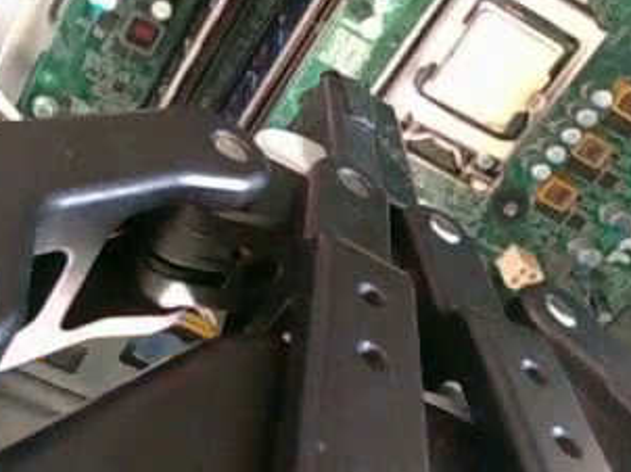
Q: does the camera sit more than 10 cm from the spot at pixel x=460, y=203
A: Yes.
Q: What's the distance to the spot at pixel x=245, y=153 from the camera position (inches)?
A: Approximately 4.6 in.
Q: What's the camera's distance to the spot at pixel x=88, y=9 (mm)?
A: Around 238 mm.
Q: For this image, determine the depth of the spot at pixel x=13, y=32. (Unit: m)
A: About 0.248 m.
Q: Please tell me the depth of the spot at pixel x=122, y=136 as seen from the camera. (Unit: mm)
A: 106 mm, roughly.
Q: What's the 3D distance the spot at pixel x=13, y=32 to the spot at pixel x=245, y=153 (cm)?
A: Just about 16.3 cm.
